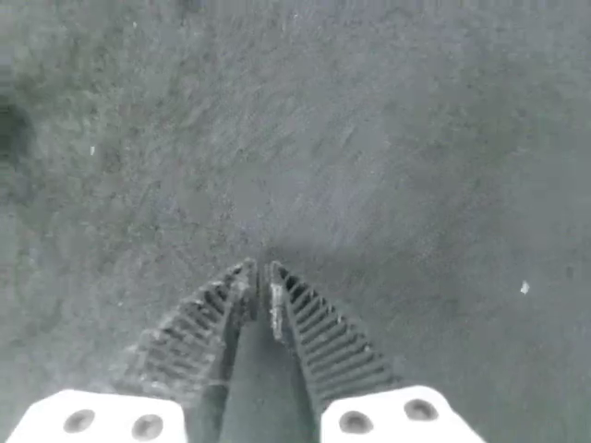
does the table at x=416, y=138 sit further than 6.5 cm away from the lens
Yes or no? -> Yes
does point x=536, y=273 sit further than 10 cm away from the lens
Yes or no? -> Yes
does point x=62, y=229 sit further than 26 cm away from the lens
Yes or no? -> No
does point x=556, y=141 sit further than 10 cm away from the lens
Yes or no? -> Yes
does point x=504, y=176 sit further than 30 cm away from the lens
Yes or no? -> No
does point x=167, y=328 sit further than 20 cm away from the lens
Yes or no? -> No
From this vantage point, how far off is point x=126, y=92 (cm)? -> 13.6 cm
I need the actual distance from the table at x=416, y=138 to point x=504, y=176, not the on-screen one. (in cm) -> 3.6 cm
